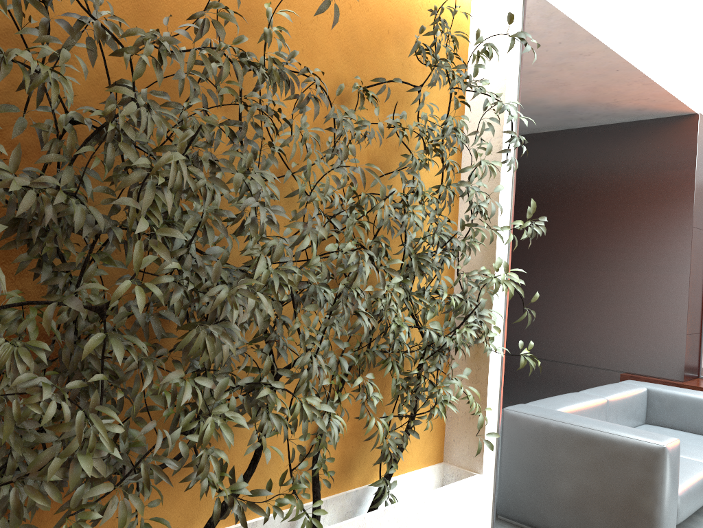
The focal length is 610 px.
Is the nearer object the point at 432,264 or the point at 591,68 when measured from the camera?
the point at 432,264

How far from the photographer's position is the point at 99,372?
1750 millimetres

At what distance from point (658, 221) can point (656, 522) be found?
3.39 meters

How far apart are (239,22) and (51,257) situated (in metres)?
1.16

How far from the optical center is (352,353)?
2792 mm

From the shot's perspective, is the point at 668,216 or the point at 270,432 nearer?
the point at 270,432

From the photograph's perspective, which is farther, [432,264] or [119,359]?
[432,264]

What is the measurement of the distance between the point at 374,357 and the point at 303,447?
60 cm

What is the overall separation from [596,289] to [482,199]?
3.30 metres

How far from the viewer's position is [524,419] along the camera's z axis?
3.50 m

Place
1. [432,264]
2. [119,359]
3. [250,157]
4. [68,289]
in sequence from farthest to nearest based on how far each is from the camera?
1. [432,264]
2. [250,157]
3. [68,289]
4. [119,359]

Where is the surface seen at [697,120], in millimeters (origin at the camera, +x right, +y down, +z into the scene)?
(3084, -1277, 5431)

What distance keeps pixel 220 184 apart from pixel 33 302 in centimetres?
61

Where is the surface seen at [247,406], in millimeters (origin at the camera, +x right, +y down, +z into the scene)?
(-333, 456, 1949)

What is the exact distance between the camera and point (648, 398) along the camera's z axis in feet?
15.3

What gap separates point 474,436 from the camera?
320cm

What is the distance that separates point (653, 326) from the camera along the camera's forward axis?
18.4ft

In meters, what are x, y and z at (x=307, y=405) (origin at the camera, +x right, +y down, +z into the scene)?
(-0.15, 0.48, 2.05)

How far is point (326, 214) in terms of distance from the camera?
2645mm

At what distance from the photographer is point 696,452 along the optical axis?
12.7 ft

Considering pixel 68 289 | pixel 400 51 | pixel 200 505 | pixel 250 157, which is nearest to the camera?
pixel 68 289

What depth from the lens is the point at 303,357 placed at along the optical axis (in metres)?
2.08

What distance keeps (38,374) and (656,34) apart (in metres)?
4.83
